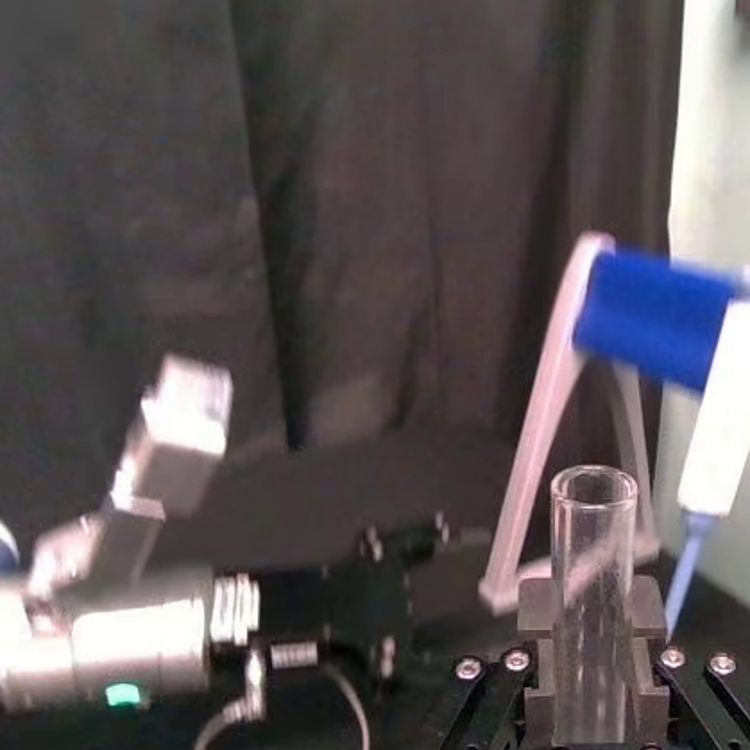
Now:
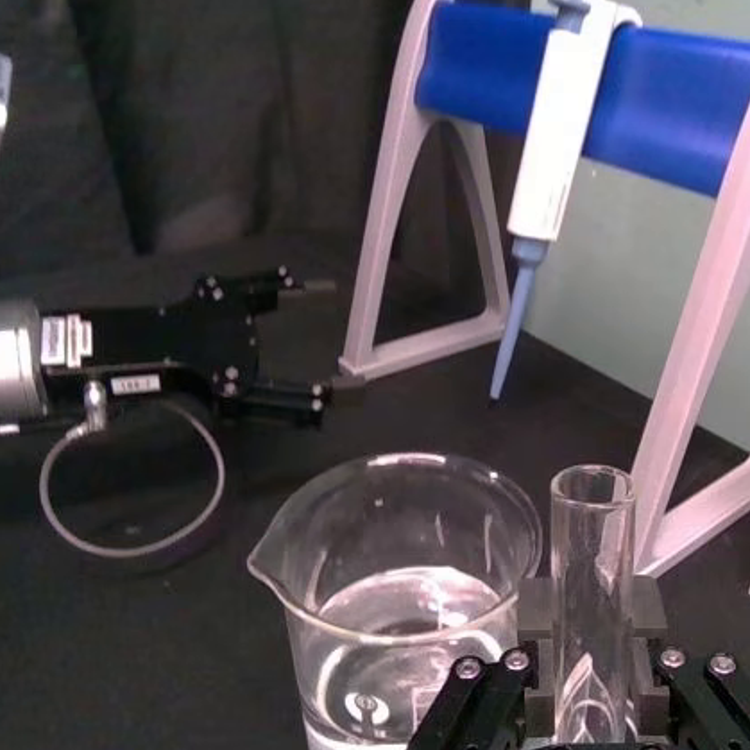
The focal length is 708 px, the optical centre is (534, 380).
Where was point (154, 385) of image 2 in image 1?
[312, 655]
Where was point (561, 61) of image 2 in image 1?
[740, 333]
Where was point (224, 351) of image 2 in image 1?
[383, 621]
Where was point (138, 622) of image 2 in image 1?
out of view
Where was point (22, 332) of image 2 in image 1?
[197, 602]
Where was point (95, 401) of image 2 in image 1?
[256, 680]
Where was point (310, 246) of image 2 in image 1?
[449, 443]
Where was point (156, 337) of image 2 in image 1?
[318, 601]
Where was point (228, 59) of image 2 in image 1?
[387, 274]
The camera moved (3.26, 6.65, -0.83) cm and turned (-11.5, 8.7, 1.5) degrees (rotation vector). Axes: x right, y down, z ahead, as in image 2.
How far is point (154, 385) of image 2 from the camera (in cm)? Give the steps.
Match in image 1: (312, 655)
Lens distortion: small
With the camera's turn undone = (312, 655) rotated by (11.5, -8.7, -1.5) degrees = (209, 519)
Disparity in y = 519 - 385 = 134 px
Pixels from centre = 519 - 380 = 139 px
Depth = (focal length × move down - pixels from centre × move ahead) / disparity = (708 × 6.65 - 139 × (-0.83)) / 134 = (4708.2 - (-115.37)) / 134 = 4823.57 / 134 = 36.0 cm
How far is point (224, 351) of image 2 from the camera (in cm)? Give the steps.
Match in image 1: (383, 621)
Lens distortion: small
With the camera's turn undone = (383, 621) rotated by (11.5, -8.7, -1.5) degrees = (280, 483)
Disparity in y = 483 - 351 = 132 px
Pixels from centre = 483 - 380 = 103 px
Depth = (focal length × move down - pixels from centre × move ahead) / disparity = (708 × 6.65 - 103 × (-0.83)) / 132 = (4708.2 - (-85.49)) / 132 = 4793.69 / 132 = 36.3 cm
